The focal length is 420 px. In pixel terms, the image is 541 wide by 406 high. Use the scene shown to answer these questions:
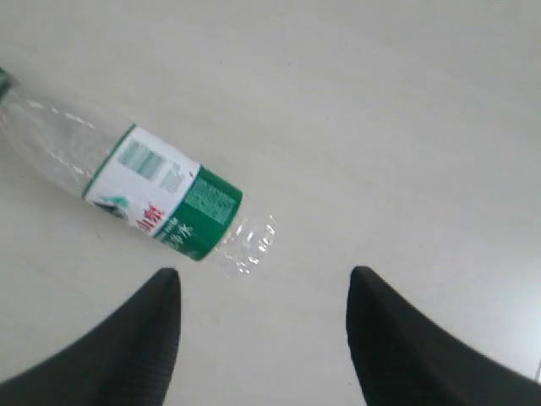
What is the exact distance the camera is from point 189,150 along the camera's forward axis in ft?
1.091

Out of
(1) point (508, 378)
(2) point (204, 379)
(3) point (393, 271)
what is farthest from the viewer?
(3) point (393, 271)

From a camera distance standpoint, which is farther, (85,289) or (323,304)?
(323,304)

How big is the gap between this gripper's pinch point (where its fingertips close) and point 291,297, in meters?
0.253

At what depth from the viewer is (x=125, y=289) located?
0.323 metres

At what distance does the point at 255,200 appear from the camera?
0.350m

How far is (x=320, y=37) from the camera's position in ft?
1.184

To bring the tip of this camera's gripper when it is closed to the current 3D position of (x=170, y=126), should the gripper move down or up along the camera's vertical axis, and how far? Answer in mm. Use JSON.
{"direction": "up", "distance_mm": 79}

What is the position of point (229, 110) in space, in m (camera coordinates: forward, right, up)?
(0.340, -0.033, 0.062)

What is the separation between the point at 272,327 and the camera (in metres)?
0.360

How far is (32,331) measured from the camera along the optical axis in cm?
30.6

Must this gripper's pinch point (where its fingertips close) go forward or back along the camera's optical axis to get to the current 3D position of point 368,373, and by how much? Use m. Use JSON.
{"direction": "back", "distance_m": 0.018}

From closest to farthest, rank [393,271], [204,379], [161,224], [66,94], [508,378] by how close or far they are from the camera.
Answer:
[508,378]
[161,224]
[66,94]
[204,379]
[393,271]

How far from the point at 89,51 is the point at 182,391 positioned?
27.5 cm

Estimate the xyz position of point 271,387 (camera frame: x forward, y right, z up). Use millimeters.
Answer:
(363, 2, -175)

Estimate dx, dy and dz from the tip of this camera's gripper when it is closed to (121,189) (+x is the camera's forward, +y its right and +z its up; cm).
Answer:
(14.2, -9.2, 3.0)

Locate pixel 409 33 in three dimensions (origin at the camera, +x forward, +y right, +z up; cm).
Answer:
(38.6, 12.9, 14.0)

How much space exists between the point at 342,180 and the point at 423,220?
0.307 feet

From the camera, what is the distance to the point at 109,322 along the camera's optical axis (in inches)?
3.34

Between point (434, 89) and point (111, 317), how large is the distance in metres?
0.380

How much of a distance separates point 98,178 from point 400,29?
0.956 feet

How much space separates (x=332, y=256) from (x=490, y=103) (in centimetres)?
22.1

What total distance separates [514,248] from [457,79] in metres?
0.184

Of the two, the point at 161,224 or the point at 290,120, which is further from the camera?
the point at 290,120

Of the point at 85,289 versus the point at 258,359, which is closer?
the point at 85,289

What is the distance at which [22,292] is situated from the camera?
303mm

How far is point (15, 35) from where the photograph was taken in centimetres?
29.6
